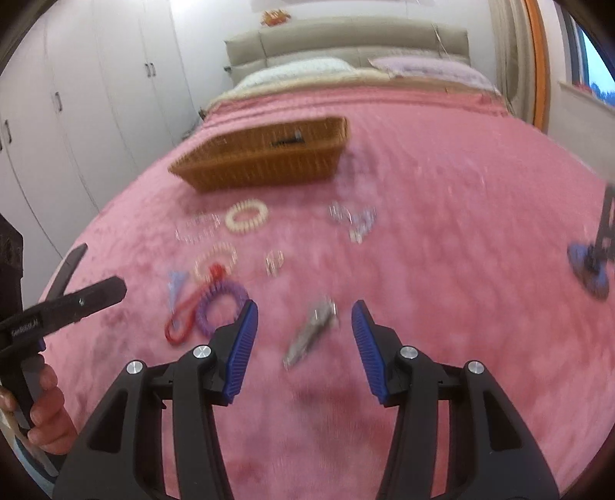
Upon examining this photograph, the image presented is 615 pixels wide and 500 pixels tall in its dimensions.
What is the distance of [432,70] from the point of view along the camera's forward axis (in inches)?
33.81

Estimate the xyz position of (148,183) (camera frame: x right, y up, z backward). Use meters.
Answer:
(-0.418, 0.176, -0.506)

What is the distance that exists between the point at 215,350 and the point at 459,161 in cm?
43.4

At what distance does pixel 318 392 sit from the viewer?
129mm

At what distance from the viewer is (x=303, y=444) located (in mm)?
105

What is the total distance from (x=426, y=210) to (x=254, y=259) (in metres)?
0.19

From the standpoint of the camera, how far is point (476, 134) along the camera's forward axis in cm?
45.7

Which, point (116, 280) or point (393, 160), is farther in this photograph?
point (393, 160)

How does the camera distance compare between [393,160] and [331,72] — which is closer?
[393,160]

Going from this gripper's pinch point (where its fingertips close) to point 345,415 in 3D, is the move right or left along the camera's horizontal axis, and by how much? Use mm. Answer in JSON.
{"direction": "right", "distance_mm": 22}

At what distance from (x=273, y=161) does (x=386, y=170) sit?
16.4 centimetres

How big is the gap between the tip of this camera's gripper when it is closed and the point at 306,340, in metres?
0.04

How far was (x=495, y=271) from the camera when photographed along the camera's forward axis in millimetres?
165

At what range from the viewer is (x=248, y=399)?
0.427 feet

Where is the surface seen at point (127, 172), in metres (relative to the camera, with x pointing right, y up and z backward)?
(-1.121, 0.486, -1.106)

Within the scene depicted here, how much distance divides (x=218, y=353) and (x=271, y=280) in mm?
128

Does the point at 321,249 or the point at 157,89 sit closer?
the point at 321,249

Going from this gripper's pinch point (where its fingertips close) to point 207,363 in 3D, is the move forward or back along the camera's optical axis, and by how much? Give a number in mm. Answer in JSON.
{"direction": "back", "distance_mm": 60}

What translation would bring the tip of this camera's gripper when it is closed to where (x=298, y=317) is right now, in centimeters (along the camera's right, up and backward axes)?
(-0.7, -1.4, -4.4)

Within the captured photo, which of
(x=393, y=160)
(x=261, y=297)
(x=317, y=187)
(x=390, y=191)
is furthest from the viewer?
(x=393, y=160)

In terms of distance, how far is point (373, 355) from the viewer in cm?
7.9

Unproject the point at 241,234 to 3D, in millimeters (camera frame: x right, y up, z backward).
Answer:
(-74, 18, -262)

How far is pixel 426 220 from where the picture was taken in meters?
0.23

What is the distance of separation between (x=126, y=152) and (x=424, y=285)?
5.432 feet

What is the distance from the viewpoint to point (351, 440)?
0.337 feet

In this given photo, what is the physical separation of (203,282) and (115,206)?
1.603ft

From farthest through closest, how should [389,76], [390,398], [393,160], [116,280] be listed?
[389,76] → [393,160] → [116,280] → [390,398]
